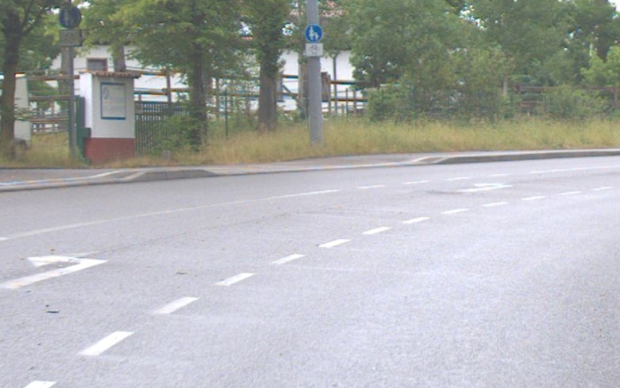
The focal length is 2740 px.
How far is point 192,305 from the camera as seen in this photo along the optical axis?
1928 cm

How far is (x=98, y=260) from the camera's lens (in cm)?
2360

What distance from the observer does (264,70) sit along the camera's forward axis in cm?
6545

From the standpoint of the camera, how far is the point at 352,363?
15.7m

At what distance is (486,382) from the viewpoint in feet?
48.8

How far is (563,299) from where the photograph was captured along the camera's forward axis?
2155 centimetres

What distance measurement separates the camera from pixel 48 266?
22.3m

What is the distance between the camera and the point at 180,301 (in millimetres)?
19409

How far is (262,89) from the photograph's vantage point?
234 feet
